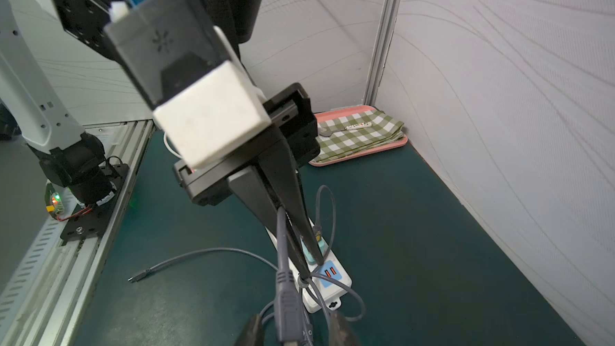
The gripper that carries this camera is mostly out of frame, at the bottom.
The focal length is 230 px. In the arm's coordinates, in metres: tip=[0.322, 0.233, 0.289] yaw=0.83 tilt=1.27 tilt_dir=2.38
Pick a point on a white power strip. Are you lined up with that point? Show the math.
White power strip: at (331, 291)
Spot straight below the gripper: below the image
Offset right in the image ~ 0.074 m
Offset up in the image ~ 0.133 m
Image right, in the arm's axes = (cos(yaw), sin(yaw)) = (cos(0.83), sin(0.83)) = (0.675, 0.738)
Image up, in the arm's axes = (-sin(yaw), cos(yaw)) = (-0.738, 0.675)
Move = offset right * image right + offset up * image up = 0.074 * (0.675, 0.738) + 0.133 * (-0.738, 0.675) = (-0.048, 0.144) m
Target = tip + move = (0.322, 0.233) + (-0.048, 0.144) = (0.274, 0.377) m
Distance to move = sqrt((-0.048)**2 + 0.144**2) = 0.152 m
Lined up (within 0.02 m)? 0.152 >= 0.02, so no
